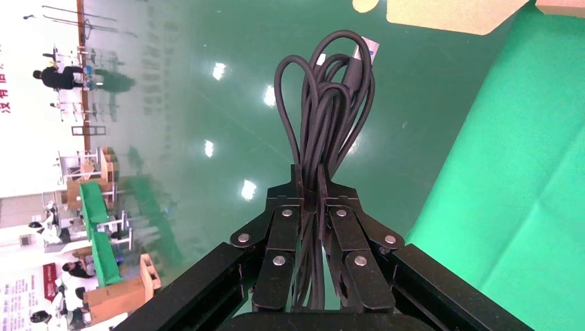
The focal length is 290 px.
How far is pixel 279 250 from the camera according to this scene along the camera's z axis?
0.096 metres

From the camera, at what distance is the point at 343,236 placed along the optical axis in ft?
0.338

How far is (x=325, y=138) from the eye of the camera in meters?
0.151

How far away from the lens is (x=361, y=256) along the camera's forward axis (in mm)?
93

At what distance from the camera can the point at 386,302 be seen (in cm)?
7.7

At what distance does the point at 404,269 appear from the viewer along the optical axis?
0.312ft

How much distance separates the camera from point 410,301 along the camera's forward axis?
0.312ft

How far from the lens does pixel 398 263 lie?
0.319 ft

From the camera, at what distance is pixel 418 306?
9.3cm
